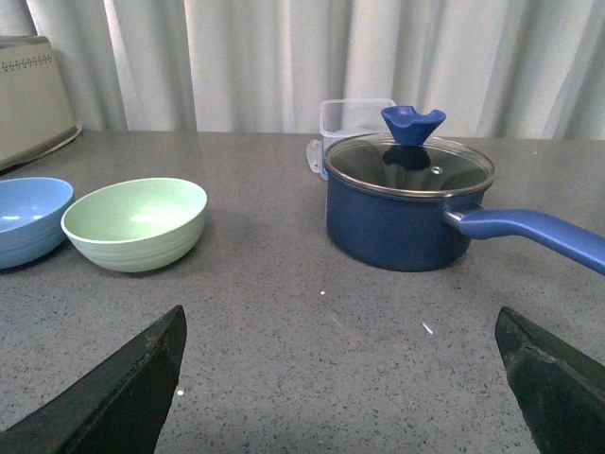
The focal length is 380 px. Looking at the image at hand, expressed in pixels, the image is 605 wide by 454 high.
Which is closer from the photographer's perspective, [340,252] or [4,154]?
[340,252]

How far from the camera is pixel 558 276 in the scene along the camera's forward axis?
365mm

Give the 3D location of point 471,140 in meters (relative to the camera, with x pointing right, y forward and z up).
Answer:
(0.331, 0.736, 0.179)

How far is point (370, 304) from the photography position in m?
0.332

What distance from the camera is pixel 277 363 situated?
0.276 metres

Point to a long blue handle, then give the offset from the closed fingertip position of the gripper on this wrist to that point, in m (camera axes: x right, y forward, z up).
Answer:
[534,232], offset (0.155, 0.162, 0.022)

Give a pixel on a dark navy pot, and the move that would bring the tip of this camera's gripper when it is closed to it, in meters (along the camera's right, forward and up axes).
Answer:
[406, 202], offset (0.082, 0.225, 0.047)

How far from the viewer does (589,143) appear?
71.6 centimetres

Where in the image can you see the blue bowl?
(28, 218)

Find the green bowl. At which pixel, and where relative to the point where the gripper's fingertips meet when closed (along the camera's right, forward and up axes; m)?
(135, 224), offset (-0.197, 0.324, 0.030)

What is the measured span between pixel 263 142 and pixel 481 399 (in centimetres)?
58.6

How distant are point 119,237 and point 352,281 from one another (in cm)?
25.4

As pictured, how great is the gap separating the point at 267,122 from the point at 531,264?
1.873 feet

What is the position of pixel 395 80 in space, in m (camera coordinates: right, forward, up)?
(0.177, 0.716, 0.288)

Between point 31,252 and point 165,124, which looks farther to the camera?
point 165,124

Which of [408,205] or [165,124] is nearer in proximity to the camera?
[408,205]

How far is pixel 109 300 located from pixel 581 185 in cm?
63.9

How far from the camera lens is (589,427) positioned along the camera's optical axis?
72 millimetres

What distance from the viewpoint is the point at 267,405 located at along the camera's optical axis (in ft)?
0.813

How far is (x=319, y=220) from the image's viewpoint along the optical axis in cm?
46.0

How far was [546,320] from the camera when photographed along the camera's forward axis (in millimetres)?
315
